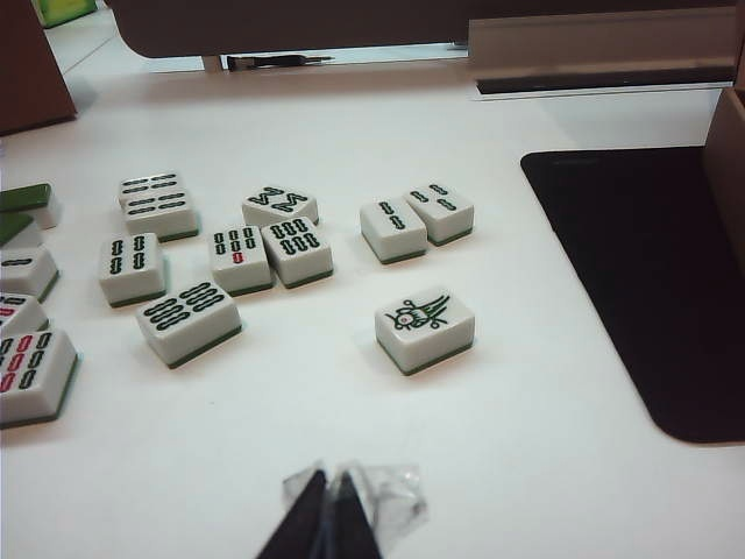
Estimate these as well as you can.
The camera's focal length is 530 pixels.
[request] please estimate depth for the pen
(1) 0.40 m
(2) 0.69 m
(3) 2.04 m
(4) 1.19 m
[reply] 2
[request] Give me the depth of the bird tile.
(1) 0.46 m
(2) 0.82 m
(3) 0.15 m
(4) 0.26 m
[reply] 4
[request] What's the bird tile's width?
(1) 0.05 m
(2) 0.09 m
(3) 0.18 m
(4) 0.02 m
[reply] 1
